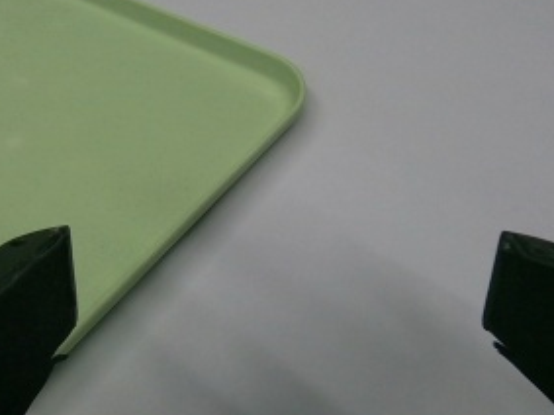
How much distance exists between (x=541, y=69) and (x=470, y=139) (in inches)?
3.20

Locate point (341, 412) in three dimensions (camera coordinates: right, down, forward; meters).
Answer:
(0.020, 0.064, 0.136)

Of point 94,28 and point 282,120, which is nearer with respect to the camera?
point 282,120

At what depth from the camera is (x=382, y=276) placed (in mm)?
167

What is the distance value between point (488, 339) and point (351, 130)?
111mm

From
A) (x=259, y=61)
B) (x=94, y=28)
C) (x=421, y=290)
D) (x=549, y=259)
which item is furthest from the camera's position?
(x=94, y=28)

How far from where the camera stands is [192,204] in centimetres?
17.8

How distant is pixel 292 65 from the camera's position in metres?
0.224

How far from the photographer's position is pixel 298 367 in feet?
0.470

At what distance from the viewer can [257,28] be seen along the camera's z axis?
0.881ft

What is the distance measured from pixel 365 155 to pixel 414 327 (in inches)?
3.33

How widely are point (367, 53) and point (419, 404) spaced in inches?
7.62

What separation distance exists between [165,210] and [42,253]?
103 millimetres

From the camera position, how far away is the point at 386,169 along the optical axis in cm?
20.2

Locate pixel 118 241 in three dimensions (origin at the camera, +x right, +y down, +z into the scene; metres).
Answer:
(-0.063, 0.014, 0.164)

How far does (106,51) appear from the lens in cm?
24.0

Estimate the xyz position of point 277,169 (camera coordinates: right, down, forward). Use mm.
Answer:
(0, -18, 198)

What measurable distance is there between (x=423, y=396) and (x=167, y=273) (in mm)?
98

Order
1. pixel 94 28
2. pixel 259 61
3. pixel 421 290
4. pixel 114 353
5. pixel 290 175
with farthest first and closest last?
pixel 94 28 → pixel 259 61 → pixel 290 175 → pixel 421 290 → pixel 114 353

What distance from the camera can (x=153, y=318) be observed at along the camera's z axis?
0.150 meters

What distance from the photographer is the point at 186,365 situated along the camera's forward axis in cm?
14.1

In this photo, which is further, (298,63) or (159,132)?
(298,63)
